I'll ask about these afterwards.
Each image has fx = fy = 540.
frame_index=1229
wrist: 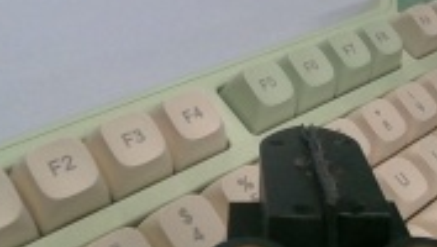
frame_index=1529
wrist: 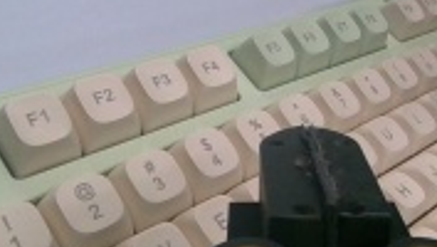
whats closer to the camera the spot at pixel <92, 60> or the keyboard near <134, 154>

The keyboard near <134, 154>

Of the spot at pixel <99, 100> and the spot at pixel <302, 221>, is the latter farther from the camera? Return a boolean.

False

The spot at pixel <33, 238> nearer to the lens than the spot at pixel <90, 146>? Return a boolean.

True

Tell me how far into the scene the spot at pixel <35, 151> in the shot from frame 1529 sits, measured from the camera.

13 centimeters

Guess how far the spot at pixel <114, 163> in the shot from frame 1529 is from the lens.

14 centimeters

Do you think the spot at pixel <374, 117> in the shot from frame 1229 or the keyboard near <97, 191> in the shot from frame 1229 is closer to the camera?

The keyboard near <97, 191> in the shot from frame 1229

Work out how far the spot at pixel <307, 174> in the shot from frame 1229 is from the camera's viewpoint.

9 centimeters

